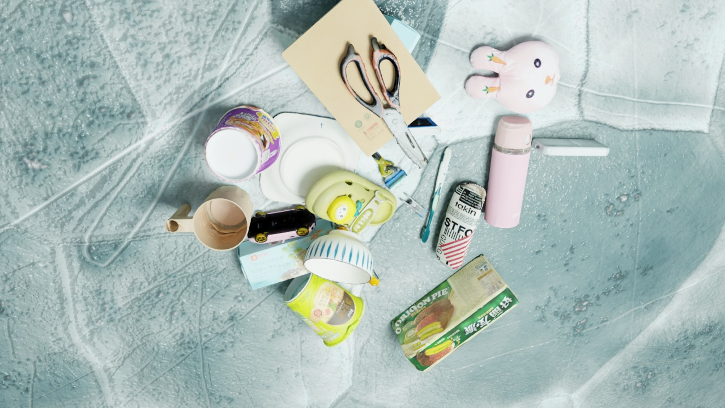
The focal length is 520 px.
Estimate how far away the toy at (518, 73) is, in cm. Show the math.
Edges: (466, 79), (559, 79)
Real span ≈ 15.6 cm
Span in pixels = 559 - 466 = 93 px
Depth = focal length × real span / span in pixels = 520 × 15.6 / 93 = 87.2 cm
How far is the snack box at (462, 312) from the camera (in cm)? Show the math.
Edges: (403, 350), (501, 277)
Real span ≈ 24.3 cm
Span in pixels = √((501 - 403)² + (350 - 277)²) = 122 px
Depth = focal length × real span / span in pixels = 520 × 24.3 / 122 = 103.6 cm
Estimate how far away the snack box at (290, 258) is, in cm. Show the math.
Edges: (237, 256), (333, 227)
Real span ≈ 17.8 cm
Span in pixels = √((333 - 237)² + (256 - 227)²) = 100 px
Depth = focal length × real span / span in pixels = 520 × 17.8 / 100 = 92.6 cm
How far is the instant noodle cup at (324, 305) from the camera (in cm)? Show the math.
Edges: (293, 278), (350, 335)
Real span ≈ 14.9 cm
Span in pixels = √((350 - 293)² + (335 - 278)²) = 81 px
Depth = focal length × real span / span in pixels = 520 × 14.9 / 81 = 95.7 cm
